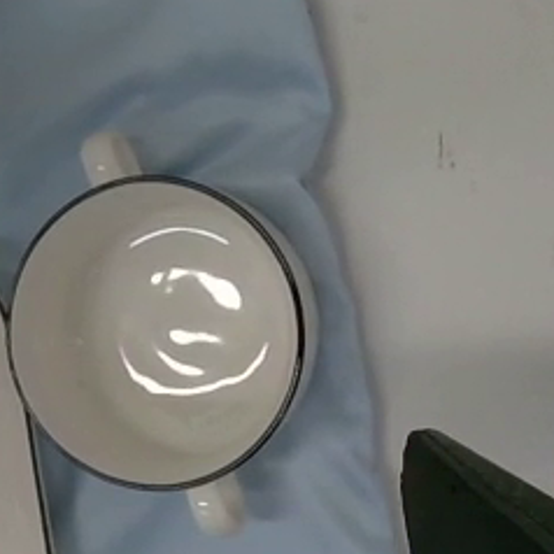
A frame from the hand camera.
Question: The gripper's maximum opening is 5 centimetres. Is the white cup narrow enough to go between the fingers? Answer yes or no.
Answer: no

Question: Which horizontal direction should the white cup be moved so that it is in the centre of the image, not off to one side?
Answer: right

